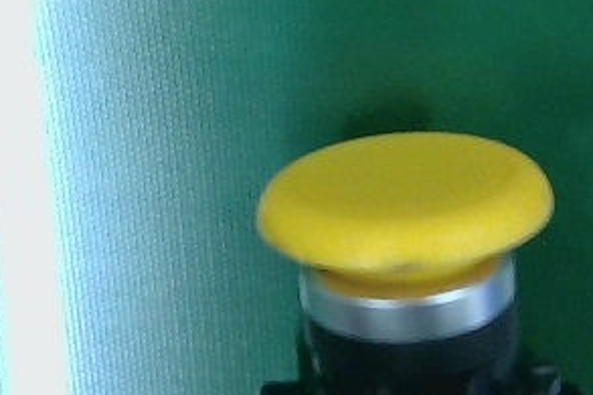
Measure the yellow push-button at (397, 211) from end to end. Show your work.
Real span ≈ 4.1 cm
Edges: (260, 211), (551, 211)
Span in the image = 551 − 260 = 291 px
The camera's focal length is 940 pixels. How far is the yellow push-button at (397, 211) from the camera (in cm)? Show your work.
Depth = focal length × real span ÷ span in the image = 940 × 4.1 ÷ 291 = 13.2 cm
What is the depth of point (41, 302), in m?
0.162
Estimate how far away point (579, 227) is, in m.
0.153
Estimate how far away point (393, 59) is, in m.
0.149
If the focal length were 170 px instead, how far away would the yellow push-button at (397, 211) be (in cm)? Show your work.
Depth = focal length × real span ÷ span in the image = 170 × 4.1 ÷ 291 = 2.4 cm
